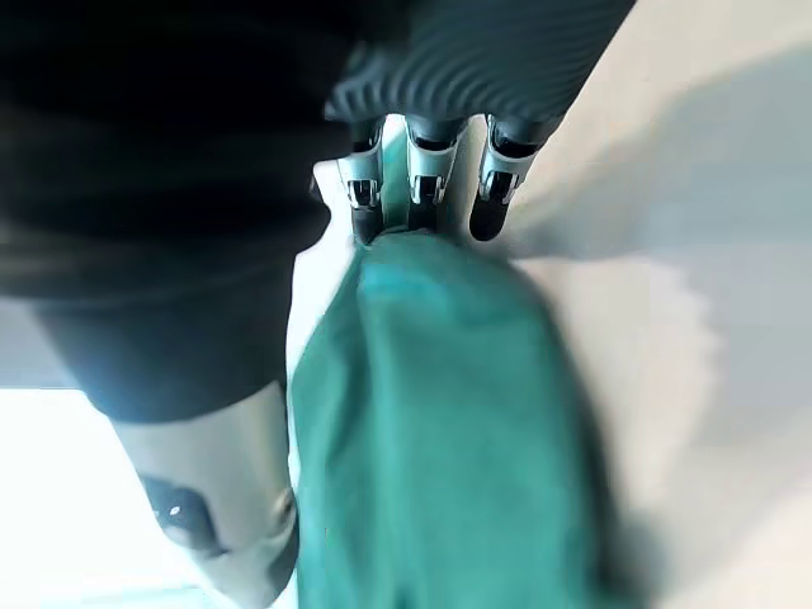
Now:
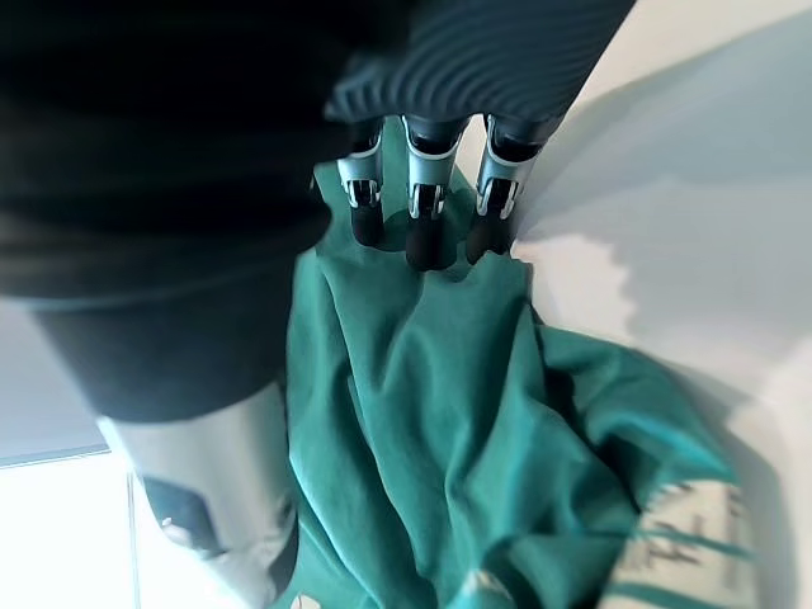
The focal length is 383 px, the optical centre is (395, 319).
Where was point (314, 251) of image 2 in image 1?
[389, 416]
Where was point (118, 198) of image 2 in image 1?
on the gripper
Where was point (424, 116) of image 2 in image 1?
on the gripper
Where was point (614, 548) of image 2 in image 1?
out of view
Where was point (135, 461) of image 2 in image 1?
on the gripper
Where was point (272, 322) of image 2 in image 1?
on the gripper
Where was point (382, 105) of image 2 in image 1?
on the gripper
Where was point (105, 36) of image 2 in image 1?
on the gripper
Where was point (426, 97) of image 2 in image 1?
on the gripper
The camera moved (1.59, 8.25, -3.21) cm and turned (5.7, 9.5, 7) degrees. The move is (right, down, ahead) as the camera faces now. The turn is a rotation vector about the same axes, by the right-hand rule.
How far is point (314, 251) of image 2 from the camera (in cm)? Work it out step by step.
Same point in image 1: (389, 416)
Lens distortion: small
Corrected for the turn = (389, 416) rotated by (-5.7, -9.5, -7) degrees = (339, 463)
Shift in y = 463 − 251 = 212 px
Pixels from centre = 463 − 319 = 144 px
Depth = (focal length × move down − pixels from centre × move ahead) / shift = (383 × 8.25 − 144 × (-3.21)) / 212 = (3159.75 − (-462.24)) / 212 = 3621.99 / 212 = 17.1 cm
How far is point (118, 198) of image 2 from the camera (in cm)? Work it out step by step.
Same point in image 1: it moves with the camera, so can't triangulate
Depth ≈ 4.2 cm
